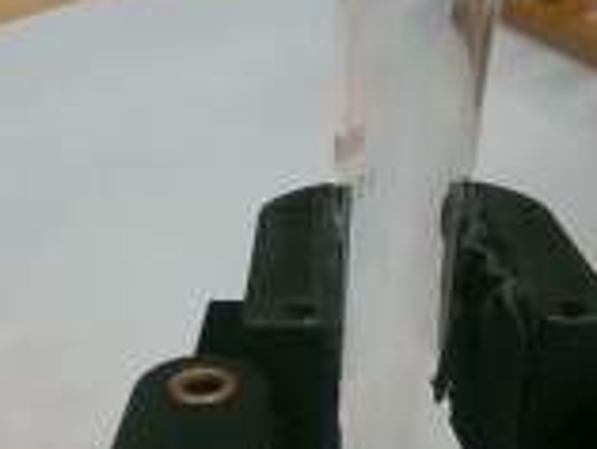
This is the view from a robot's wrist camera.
The spot at pixel (587, 355) lies at roughly 7.5 cm from the camera.
The camera's distance to the spot at pixel (423, 409) comes out to 9.7 cm.
From where the picture was taken, the spot at pixel (374, 291) is about 8.9 cm away.
The camera is separated from the spot at pixel (355, 310) by 9.1 cm.
The spot at pixel (169, 97) lies at roughly 36.5 cm from the camera.
The range from the camera to the spot at pixel (184, 340) is 25.7 cm.
